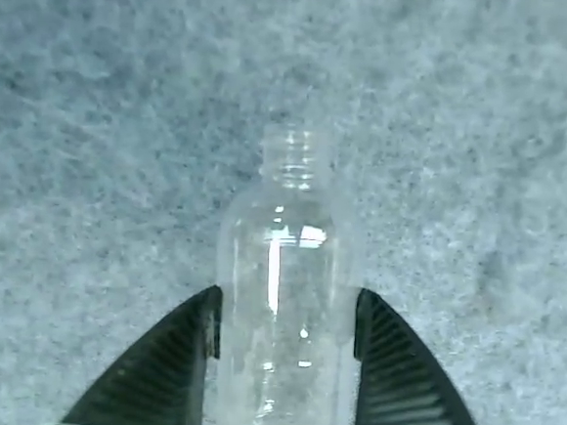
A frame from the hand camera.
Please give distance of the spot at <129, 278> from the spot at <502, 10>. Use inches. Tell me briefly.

The distance of the spot at <129, 278> from the spot at <502, 10> is about 5.4 inches.

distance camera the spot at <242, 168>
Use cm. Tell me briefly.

From the lens, the spot at <242, 168> is about 13.4 centimetres away.

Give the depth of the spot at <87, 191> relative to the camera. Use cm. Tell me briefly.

The spot at <87, 191> is at a depth of 13.9 centimetres.

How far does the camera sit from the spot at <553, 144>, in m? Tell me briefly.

The distance between the lens and the spot at <553, 144> is 0.127 metres.

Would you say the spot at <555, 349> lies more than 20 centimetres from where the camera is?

no

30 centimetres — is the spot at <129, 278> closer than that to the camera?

yes

